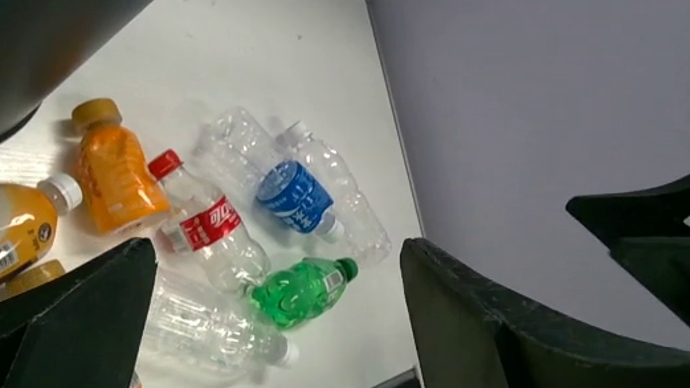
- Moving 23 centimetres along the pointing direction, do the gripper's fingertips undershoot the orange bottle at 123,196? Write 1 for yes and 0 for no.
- 0
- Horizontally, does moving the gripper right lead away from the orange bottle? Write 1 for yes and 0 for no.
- 1
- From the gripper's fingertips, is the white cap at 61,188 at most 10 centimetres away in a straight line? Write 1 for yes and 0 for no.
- 0
